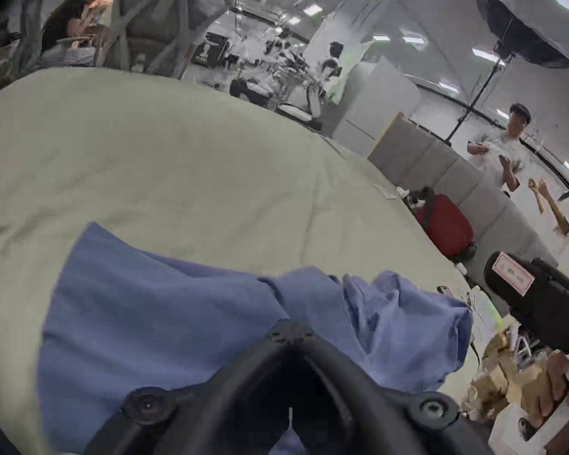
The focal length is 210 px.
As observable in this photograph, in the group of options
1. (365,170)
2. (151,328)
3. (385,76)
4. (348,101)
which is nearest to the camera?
(151,328)

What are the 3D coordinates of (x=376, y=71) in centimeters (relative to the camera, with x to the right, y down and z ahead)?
(131.2, -229.4, 225.8)

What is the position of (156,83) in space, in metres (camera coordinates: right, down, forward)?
(-0.456, -0.512, 0.525)

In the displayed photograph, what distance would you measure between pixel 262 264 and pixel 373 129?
346.9 centimetres

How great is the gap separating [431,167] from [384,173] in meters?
0.288

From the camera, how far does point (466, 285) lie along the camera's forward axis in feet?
1.713

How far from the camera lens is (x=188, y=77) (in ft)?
10.568

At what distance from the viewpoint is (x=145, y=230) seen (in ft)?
0.529

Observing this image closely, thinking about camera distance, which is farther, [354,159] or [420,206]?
[354,159]

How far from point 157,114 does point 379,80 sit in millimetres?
3245

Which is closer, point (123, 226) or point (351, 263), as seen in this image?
point (123, 226)

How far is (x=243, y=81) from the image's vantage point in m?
2.889

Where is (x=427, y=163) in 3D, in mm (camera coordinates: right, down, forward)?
(682, -317, 809)

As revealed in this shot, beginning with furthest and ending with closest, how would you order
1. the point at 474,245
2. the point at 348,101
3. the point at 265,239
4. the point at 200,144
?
the point at 348,101, the point at 474,245, the point at 200,144, the point at 265,239

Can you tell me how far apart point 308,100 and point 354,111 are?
0.705 metres

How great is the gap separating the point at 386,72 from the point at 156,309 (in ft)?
11.625

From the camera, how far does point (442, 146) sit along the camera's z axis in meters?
0.741

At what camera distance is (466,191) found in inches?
24.84

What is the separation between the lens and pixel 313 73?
2.272m

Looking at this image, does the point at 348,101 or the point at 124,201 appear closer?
the point at 124,201

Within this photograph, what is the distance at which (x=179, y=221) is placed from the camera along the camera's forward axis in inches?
7.46

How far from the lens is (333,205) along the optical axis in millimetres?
393

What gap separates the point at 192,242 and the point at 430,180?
1.005 meters
